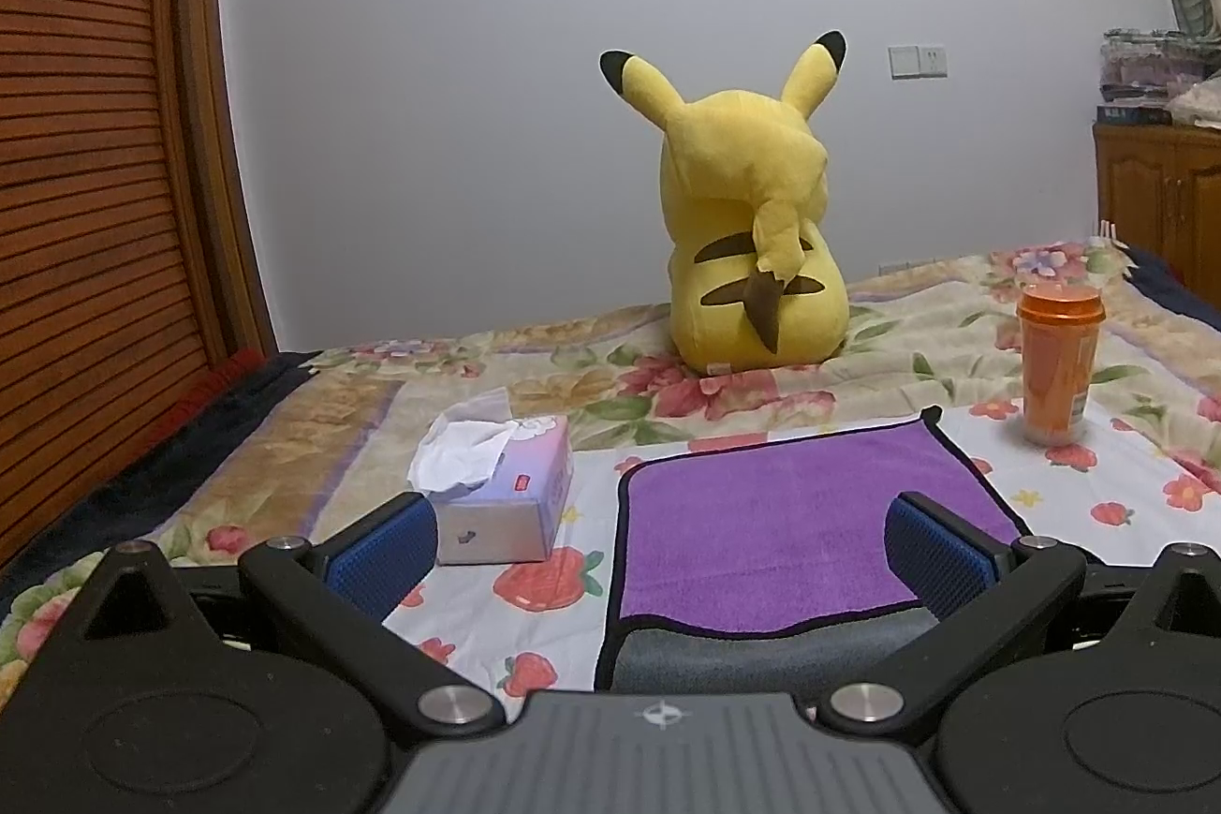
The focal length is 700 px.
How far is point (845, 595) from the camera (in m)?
0.41
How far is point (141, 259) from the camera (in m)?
0.72
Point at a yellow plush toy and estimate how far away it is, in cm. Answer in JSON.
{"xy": [755, 283], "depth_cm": 82.0}
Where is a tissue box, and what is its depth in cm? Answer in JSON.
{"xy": [506, 519], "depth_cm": 48.5}
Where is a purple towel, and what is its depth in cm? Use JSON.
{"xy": [755, 540], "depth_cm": 48.7}
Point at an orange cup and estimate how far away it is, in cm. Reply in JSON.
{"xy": [1062, 317], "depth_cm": 51.3}
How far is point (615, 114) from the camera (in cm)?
177.3
